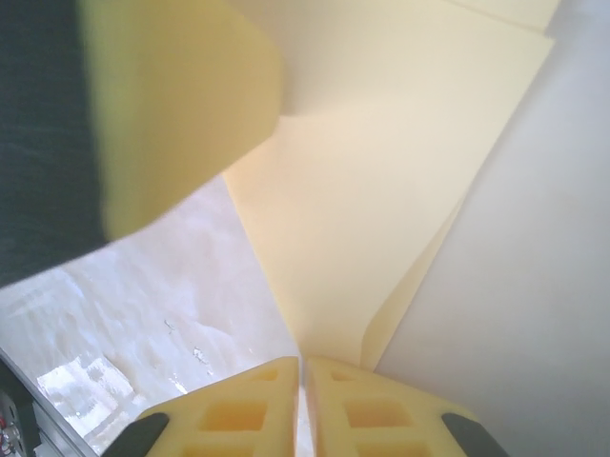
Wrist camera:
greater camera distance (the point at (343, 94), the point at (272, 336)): The point at (272, 336)
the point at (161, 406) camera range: 6.7 centimeters
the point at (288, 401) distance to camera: 6.8 centimeters
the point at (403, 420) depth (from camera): 6.6 centimeters
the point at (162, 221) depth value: 11.4 centimeters
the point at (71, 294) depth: 17.1 centimeters
